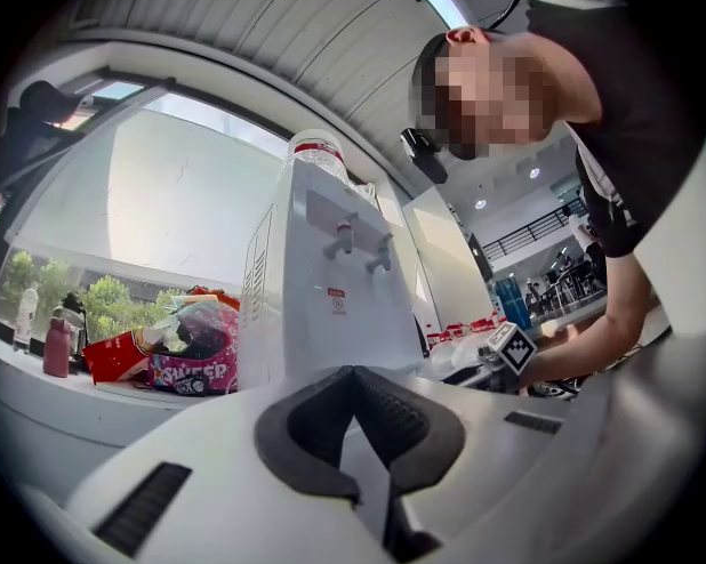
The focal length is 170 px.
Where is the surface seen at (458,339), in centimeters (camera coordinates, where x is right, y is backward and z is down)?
(53.1, -76.8, 29.1)

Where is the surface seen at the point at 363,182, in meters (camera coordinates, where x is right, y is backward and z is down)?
(0.145, -2.113, -1.334)

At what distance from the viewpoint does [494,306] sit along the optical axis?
968 millimetres

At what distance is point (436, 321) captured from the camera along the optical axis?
4.068ft

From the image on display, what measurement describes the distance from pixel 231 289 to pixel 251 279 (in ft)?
1.548

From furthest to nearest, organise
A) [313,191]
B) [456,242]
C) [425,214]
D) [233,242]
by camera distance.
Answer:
[425,214] > [456,242] > [233,242] > [313,191]

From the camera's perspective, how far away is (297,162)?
277 millimetres

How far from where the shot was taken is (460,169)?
88.57 inches

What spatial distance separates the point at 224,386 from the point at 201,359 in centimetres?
8.4

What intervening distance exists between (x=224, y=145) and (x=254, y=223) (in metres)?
0.714

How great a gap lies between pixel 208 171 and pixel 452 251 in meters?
1.747

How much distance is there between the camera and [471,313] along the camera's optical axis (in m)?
1.067

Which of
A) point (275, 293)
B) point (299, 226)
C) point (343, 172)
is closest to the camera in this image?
point (275, 293)

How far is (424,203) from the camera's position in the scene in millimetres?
1500

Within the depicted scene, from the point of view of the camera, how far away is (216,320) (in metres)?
0.364

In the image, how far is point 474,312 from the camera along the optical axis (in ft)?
3.453

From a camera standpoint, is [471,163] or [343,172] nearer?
[343,172]

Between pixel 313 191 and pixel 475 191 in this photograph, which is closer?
pixel 313 191

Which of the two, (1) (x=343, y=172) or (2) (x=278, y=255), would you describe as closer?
(2) (x=278, y=255)

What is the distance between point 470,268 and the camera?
3.683 ft

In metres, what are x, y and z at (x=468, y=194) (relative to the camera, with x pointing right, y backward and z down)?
(2.197, -2.716, -1.660)

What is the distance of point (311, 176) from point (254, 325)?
0.274m

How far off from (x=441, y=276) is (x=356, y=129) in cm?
196.5
